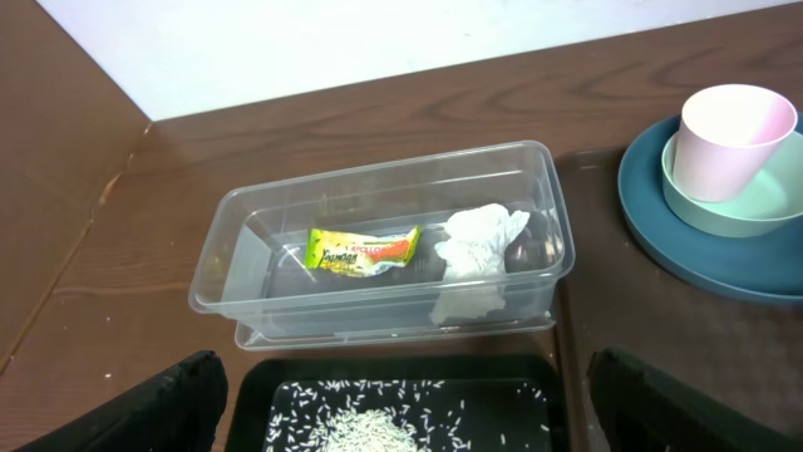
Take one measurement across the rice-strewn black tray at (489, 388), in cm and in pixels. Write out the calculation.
Actual span ≈ 28.0 cm
Edge pixels: (237, 404), (563, 402)
Apparent span = √((563 − 237)² + (404 − 402)²) = 326 px
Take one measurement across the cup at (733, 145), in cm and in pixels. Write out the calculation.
Actual span ≈ 7.6 cm
Edge pixels: (685, 104), (761, 168)
Apparent span = √((761 − 685)² + (168 − 104)²) = 99 px
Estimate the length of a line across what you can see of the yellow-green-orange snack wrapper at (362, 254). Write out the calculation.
Actual span ≈ 4.5 cm
Edge pixels: (362, 235), (363, 276)
Apparent span = √((363 − 362)² + (276 − 235)²) = 41 px
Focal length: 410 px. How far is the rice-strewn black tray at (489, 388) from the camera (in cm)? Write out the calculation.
Distance from the camera = focal length × actual span ÷ apparent span = 410 × 28.0 ÷ 326 = 35.2 cm
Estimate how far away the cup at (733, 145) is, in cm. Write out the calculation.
Distance from the camera = focal length × actual span ÷ apparent span = 410 × 7.6 ÷ 99 = 31.5 cm
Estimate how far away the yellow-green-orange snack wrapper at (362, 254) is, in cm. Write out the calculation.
Distance from the camera = focal length × actual span ÷ apparent span = 410 × 4.5 ÷ 41 = 45.0 cm
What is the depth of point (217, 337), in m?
0.443
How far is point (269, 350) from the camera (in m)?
0.418
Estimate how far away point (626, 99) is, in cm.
48.8
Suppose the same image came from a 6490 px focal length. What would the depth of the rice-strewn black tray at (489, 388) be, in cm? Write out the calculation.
Distance from the camera = focal length × actual span ÷ apparent span = 6490 × 28.0 ÷ 326 = 557.4 cm
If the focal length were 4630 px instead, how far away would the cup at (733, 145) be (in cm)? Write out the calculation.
Distance from the camera = focal length × actual span ÷ apparent span = 4630 × 7.6 ÷ 99 = 355.4 cm
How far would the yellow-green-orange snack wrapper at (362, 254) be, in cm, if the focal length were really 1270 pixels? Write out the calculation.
Distance from the camera = focal length × actual span ÷ apparent span = 1270 × 4.5 ÷ 41 = 139.4 cm
